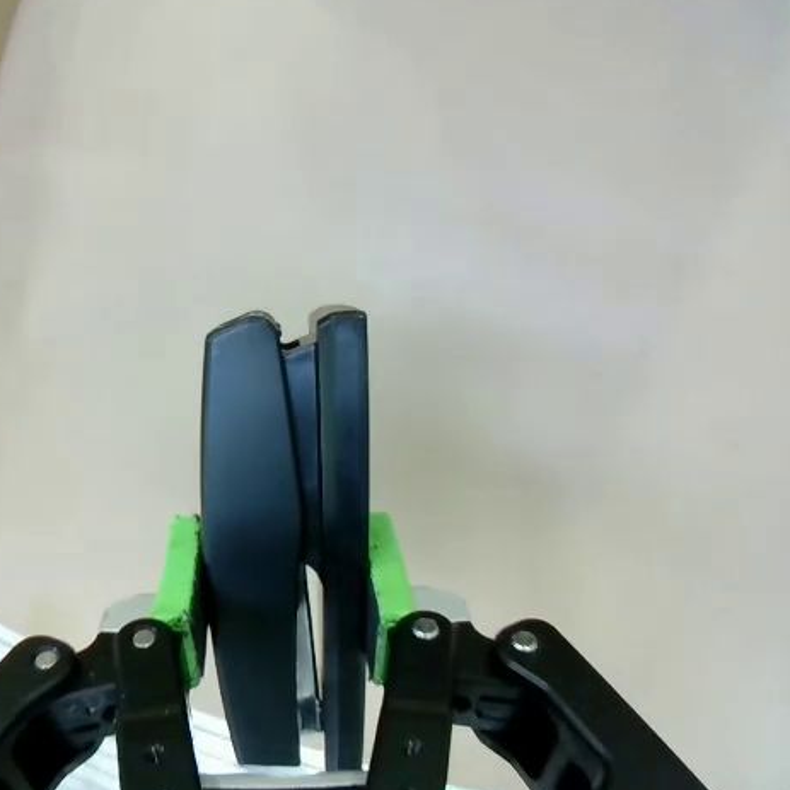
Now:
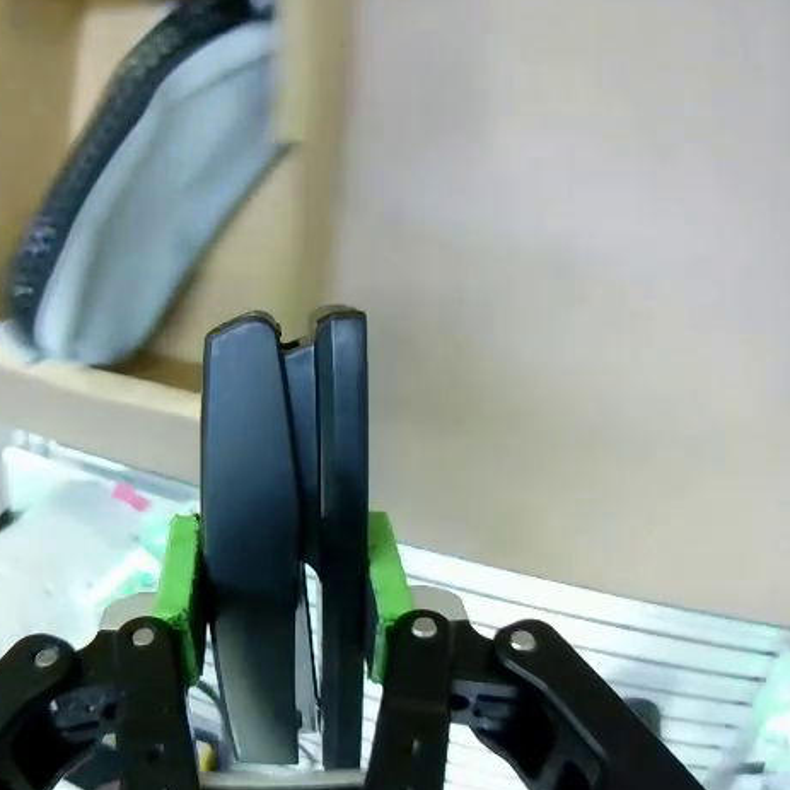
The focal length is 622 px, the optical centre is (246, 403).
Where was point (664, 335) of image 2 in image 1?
[143, 485]
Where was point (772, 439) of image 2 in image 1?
hidden
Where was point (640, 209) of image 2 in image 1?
[126, 377]
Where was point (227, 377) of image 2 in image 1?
moved
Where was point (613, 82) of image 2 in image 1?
[118, 265]
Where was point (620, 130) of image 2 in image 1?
[117, 308]
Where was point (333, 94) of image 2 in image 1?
out of view
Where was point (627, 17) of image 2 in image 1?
[143, 202]
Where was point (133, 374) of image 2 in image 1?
out of view
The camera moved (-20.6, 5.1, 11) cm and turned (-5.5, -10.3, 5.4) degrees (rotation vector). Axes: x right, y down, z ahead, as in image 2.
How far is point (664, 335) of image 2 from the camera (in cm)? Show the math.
In image 1: (143, 485)
Lens distortion: too large to triangulate
Estimated depth ~ 26.8 cm
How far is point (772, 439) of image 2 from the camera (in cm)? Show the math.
In image 1: hidden, so can't triangulate
Estimated depth ~ 25.0 cm
